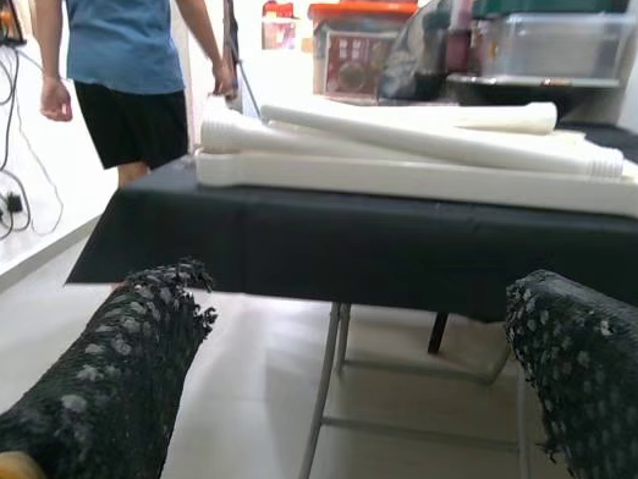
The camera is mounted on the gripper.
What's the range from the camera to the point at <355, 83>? 152.5cm.
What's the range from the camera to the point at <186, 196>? 48.3cm.
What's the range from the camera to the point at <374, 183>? 49.6cm.
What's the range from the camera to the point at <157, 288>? 8.5cm.
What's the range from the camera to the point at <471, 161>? 48.9cm.
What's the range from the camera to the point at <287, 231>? 46.5cm.
